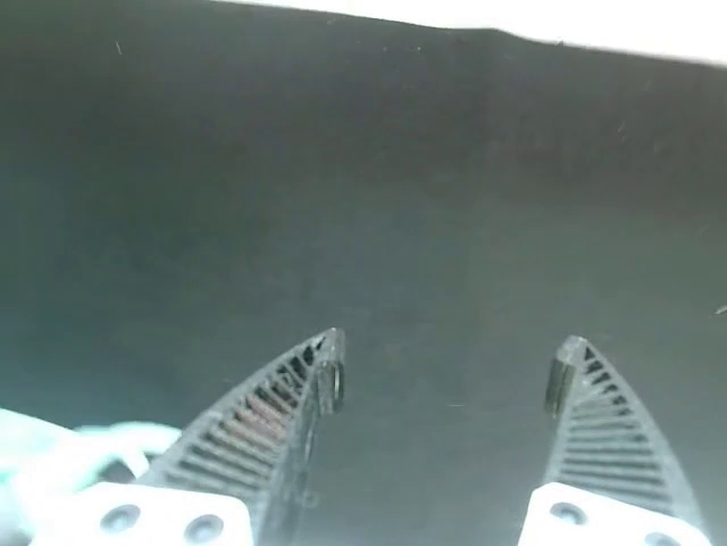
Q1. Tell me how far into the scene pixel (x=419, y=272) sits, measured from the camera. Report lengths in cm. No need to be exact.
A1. Approximately 29 cm

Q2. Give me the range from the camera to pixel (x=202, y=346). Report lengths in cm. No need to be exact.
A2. Approximately 27 cm

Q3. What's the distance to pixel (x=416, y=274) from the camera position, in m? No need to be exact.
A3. Approximately 0.29 m

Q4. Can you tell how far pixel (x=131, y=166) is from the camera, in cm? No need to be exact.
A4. Approximately 30 cm

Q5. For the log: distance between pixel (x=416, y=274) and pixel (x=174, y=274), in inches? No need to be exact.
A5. Approximately 5 in

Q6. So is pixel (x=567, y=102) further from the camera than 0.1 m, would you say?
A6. Yep

